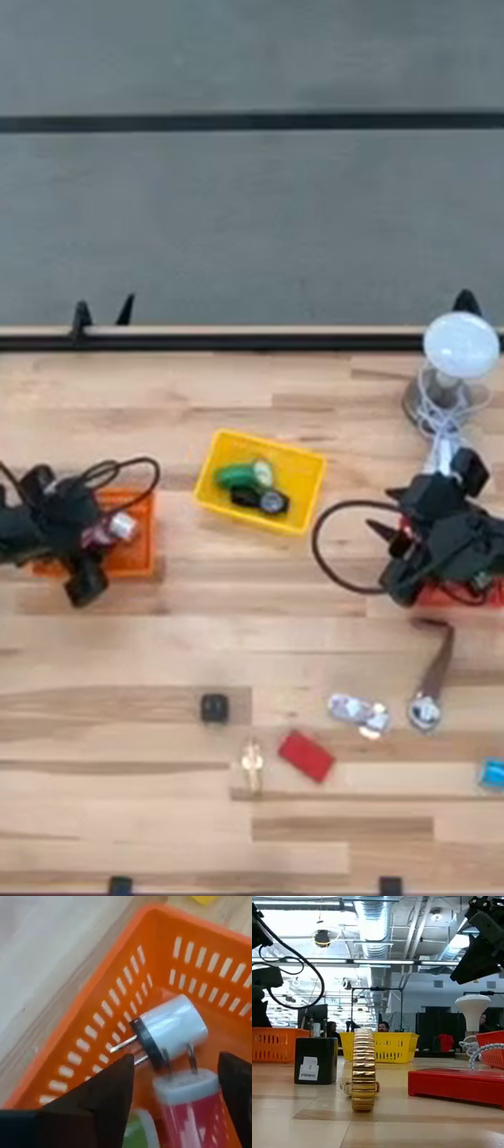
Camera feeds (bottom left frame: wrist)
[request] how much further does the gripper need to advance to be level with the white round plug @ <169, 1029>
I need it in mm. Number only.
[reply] 10
